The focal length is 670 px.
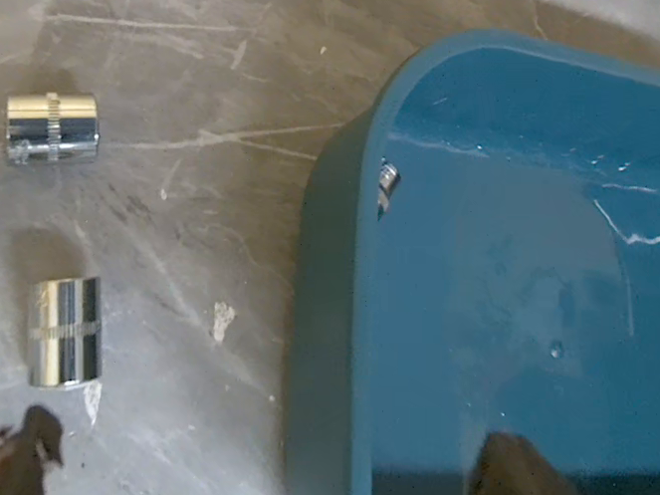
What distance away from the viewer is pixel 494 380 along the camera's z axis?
0.257 meters

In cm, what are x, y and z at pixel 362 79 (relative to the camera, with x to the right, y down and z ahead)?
(1.2, -5.9, 24.4)

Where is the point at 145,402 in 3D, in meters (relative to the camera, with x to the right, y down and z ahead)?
(-0.055, 0.041, 0.204)

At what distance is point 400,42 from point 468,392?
0.120 meters

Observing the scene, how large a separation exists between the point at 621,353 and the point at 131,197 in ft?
0.648

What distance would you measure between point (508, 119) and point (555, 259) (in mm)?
58

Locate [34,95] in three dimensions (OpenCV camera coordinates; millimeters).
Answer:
(-83, -39, 176)

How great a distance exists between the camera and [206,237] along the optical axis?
0.702ft

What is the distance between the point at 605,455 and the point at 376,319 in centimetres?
10.5

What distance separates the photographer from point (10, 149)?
0.570 feet

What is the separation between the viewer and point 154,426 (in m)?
0.205

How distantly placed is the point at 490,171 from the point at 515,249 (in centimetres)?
2.8

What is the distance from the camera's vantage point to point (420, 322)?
24.4 cm

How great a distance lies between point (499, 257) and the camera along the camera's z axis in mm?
262

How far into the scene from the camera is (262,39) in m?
0.226

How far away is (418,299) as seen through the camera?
9.61 inches

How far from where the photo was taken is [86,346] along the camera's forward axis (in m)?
0.181

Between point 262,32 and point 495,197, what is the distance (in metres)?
0.106
